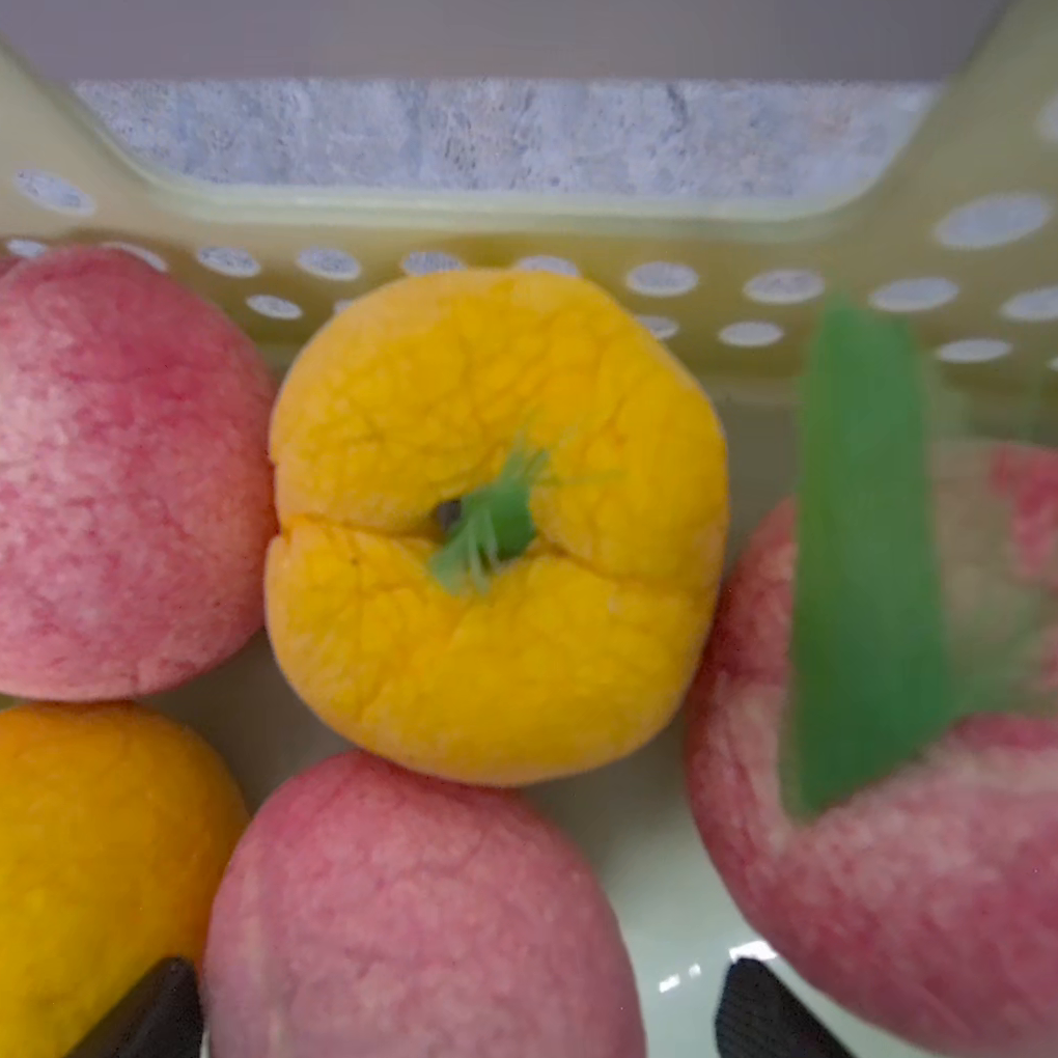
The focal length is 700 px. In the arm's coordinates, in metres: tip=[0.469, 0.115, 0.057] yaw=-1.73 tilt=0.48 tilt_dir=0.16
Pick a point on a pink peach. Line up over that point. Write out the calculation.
Pink peach: pixel (419, 980)
Where the gripper would land: (469, 999)
Gap right in the image ≈ -0.002 m
Gap up in the image ≈ 0.014 m
Image right, in the arm's axes = (cos(yaw), sin(yaw)) = (cos(-1.73), sin(-1.73)) = (-0.159, -0.987)
Image up, in the arm's axes = (-sin(yaw), cos(yaw)) = (0.987, -0.159)
Move = gap right × image right + gap up × image up = -0.002 × (-0.159, -0.987) + 0.014 × (0.987, -0.159) = (0.014, 0.000) m
Target = tip + move = (0.469, 0.115) + (0.014, 0.000) = (0.483, 0.115) m
Distance to move = √(0.014² + 0.000²) = 0.014 m
Lined up before the move (within 0.02 m)? 0.014 < 0.02, so yes
